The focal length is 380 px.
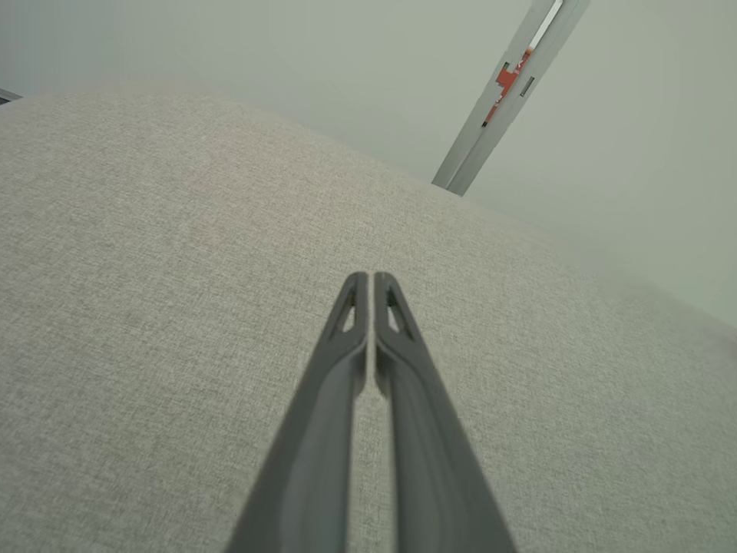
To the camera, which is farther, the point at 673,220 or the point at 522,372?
the point at 673,220

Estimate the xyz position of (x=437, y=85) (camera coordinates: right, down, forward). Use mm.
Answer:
(126, -348, 671)

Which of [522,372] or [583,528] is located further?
[522,372]

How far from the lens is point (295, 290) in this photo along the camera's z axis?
0.23m

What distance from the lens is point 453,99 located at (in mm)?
682

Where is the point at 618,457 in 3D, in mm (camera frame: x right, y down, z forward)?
(161, 116, 243)

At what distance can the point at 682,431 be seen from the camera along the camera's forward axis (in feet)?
0.95

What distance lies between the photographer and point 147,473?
14.7 centimetres

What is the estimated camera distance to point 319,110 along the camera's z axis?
71.4 cm

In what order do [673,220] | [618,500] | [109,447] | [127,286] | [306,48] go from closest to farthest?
[109,447]
[127,286]
[618,500]
[306,48]
[673,220]

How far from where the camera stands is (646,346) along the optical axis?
359mm

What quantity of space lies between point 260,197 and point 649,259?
0.92 metres

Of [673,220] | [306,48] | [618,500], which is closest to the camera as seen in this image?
[618,500]

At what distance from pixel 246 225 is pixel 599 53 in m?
0.69

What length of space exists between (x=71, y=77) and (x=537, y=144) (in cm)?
93.5

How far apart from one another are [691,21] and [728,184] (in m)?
0.34

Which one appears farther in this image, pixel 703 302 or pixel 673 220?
pixel 703 302

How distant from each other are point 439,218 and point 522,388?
0.617ft

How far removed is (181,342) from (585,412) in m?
0.26

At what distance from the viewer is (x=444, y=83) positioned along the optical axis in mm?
667

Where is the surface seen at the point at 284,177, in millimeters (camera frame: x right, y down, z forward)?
(-73, -86, 321)

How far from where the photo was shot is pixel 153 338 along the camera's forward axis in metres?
0.18

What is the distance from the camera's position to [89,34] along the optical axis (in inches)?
25.75
